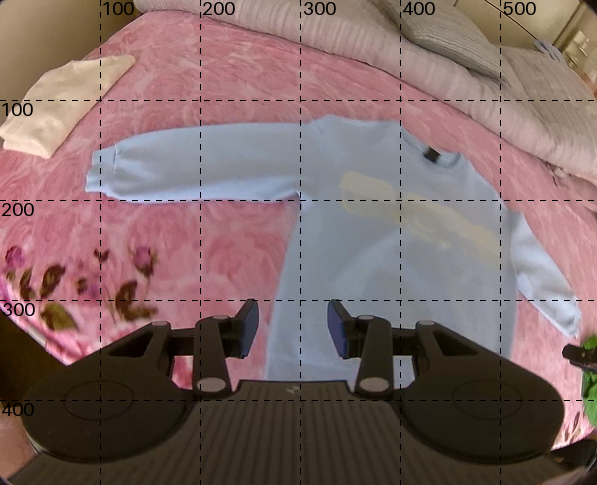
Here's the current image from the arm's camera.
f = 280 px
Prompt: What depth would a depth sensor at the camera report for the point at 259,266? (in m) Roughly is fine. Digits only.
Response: 0.38

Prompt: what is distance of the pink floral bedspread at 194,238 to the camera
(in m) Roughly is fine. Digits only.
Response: 0.38

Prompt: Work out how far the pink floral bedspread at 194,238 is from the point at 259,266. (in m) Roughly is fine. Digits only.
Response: 0.10

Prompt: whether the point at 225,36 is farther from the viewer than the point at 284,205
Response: Yes.

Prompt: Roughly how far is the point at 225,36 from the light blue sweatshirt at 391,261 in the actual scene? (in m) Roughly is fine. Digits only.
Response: 0.70

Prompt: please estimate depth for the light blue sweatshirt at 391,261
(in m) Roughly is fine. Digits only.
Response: 0.41

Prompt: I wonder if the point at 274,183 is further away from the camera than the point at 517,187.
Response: No.

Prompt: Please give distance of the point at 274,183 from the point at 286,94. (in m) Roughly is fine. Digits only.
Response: 0.25

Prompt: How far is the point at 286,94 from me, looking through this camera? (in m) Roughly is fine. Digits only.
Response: 0.53

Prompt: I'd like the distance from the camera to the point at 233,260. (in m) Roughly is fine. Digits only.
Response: 0.38

